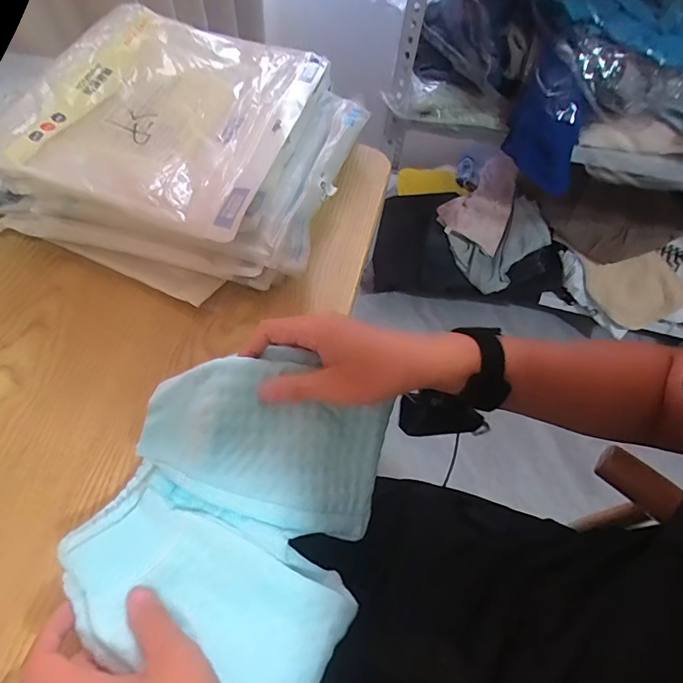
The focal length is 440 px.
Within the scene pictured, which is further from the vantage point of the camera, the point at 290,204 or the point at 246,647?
the point at 290,204

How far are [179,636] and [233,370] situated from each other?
0.162 metres

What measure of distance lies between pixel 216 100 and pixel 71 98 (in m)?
0.145

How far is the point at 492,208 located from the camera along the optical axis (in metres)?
1.143

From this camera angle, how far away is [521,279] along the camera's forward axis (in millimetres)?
1142

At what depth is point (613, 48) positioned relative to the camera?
689 millimetres

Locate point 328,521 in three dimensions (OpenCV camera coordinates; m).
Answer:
(-0.010, 0.141, 0.351)

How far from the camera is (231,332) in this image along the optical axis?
0.422 metres

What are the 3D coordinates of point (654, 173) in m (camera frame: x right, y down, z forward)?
(0.583, -0.313, 0.820)

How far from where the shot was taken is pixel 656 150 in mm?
796

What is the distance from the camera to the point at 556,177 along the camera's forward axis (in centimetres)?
86.9

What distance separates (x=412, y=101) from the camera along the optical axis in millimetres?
804

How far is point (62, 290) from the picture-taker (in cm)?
41.8

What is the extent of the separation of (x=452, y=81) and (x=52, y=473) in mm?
822

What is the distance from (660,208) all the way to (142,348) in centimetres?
120.8

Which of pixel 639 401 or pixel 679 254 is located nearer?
pixel 639 401

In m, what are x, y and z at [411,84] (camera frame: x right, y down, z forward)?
(0.129, -0.475, 0.801)

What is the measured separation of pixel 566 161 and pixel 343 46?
610mm

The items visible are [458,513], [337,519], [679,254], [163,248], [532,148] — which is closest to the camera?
[337,519]

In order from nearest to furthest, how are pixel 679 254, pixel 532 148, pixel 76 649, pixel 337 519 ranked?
1. pixel 76 649
2. pixel 337 519
3. pixel 532 148
4. pixel 679 254

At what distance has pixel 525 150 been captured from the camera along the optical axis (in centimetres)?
80.1

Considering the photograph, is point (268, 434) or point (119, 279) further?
point (119, 279)

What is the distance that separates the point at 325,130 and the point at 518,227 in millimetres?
758
